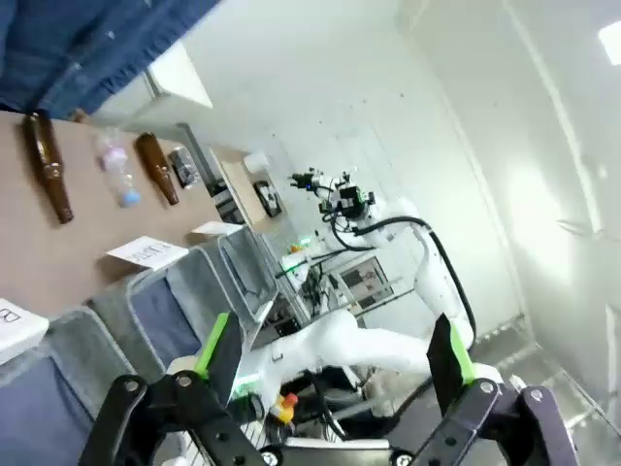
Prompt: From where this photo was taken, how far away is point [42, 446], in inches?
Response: about 10.2 inches

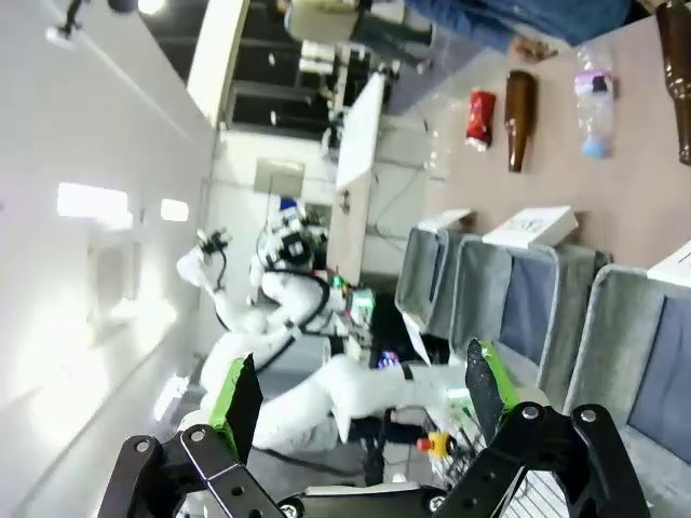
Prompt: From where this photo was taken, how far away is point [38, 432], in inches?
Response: about 66.3 inches

